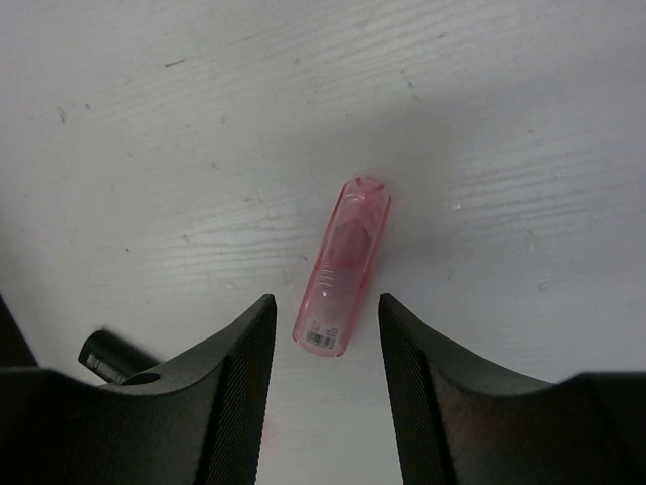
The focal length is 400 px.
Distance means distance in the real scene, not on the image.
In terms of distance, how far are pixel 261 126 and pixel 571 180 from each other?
12.5 cm

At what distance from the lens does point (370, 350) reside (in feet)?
0.64

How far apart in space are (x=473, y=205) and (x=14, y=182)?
0.22 m

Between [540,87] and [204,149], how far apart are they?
0.14m

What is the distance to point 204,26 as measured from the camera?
15.5 centimetres

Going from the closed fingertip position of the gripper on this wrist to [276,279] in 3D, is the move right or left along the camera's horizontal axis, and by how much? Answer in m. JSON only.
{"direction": "left", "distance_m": 0.025}

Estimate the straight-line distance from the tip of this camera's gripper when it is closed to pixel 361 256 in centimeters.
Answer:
2.8

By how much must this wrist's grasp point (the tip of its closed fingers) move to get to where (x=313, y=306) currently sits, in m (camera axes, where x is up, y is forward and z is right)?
(-0.008, 0.030, -0.007)

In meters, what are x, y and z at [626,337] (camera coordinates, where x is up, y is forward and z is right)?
(-0.038, 0.169, 0.127)

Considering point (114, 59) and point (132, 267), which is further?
point (132, 267)

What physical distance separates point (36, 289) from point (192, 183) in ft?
0.40

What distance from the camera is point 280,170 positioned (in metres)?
0.17

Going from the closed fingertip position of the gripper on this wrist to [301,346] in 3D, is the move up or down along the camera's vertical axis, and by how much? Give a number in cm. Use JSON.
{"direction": "down", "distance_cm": 3.1}

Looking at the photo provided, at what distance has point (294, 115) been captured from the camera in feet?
0.53

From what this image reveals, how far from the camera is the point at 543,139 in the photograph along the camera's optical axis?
0.15 meters

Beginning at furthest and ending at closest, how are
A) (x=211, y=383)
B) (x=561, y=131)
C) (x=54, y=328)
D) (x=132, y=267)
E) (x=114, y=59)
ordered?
(x=54, y=328)
(x=132, y=267)
(x=114, y=59)
(x=561, y=131)
(x=211, y=383)

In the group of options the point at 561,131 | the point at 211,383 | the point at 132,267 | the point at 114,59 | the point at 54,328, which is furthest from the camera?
the point at 54,328

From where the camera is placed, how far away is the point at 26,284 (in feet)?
0.72

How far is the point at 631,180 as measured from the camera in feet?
0.48

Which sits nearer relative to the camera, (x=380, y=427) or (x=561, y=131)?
(x=561, y=131)

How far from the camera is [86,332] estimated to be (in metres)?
0.22

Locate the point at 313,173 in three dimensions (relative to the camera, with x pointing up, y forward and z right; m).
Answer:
(0.032, 0.168, -0.007)

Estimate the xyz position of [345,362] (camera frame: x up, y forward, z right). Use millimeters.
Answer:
(-57, 200, 7)

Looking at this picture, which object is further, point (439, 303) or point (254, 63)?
point (439, 303)

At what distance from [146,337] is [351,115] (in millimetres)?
161

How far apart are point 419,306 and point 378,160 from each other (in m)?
0.07

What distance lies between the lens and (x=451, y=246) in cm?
16.9
